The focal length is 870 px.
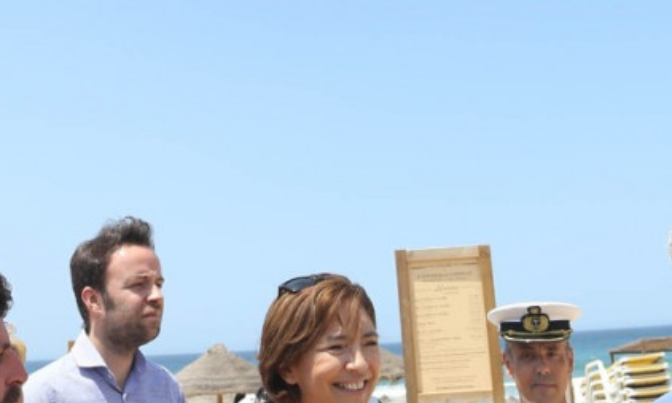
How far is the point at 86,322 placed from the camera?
443cm

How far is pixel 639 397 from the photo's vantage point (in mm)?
11606

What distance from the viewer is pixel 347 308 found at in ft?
10.1

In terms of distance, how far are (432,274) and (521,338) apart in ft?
10.1

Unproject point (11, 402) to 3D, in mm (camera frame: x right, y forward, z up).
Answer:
(-937, 2466, -581)

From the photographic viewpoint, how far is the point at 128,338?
4170 mm

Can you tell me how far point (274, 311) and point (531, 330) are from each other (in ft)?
5.82

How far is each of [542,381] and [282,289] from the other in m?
1.47

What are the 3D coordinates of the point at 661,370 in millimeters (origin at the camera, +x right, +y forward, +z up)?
(4565, 12369, -2379)

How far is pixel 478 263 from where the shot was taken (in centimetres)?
746

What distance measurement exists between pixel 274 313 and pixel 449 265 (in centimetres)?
452

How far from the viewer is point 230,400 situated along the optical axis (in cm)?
2128

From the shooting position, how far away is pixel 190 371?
20.1 meters

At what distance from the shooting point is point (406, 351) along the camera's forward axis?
729 cm

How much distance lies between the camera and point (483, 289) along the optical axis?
7.37m

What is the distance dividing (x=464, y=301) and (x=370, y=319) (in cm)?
438

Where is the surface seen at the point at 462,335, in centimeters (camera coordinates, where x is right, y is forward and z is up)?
(105, 729, -112)
